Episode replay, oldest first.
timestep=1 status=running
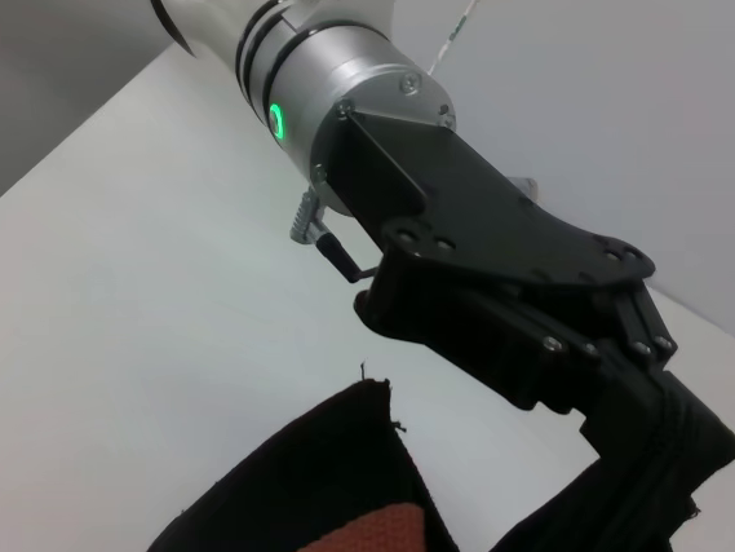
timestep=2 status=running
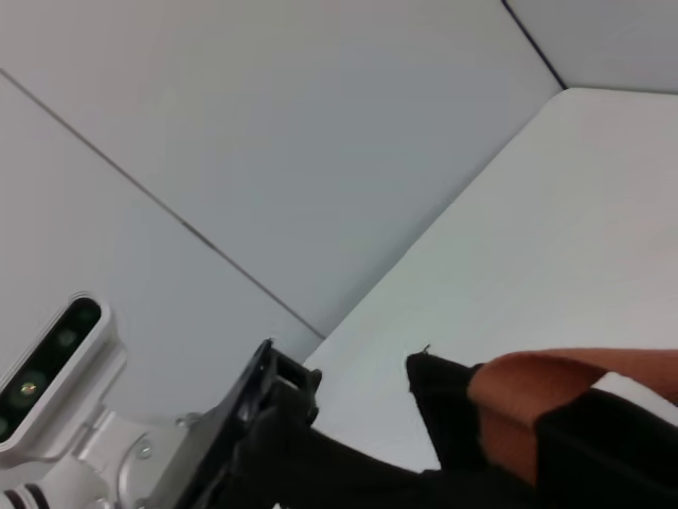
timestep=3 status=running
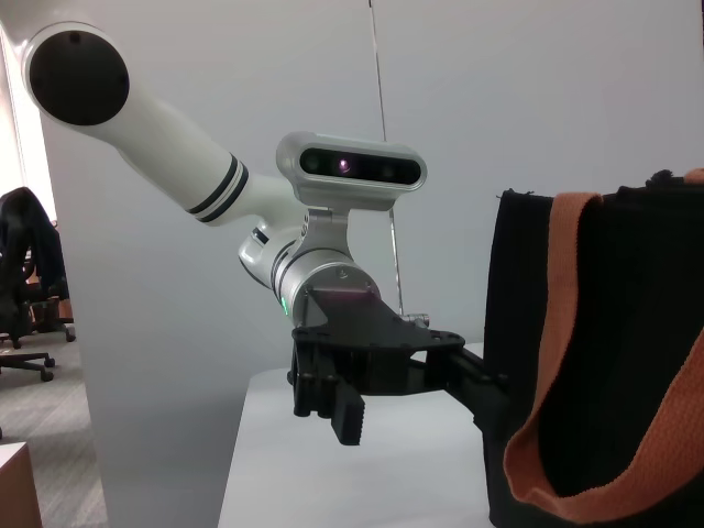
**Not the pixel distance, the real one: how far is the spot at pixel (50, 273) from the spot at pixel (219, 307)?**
3.302m

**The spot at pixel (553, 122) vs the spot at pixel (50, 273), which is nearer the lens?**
the spot at pixel (553, 122)

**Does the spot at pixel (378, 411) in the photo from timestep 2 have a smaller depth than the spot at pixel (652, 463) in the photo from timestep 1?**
no

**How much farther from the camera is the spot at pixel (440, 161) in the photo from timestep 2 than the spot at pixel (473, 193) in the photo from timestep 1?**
0.515m

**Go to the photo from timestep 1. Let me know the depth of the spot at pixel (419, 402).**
0.489m

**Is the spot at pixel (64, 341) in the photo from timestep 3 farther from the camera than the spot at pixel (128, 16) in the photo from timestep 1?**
yes

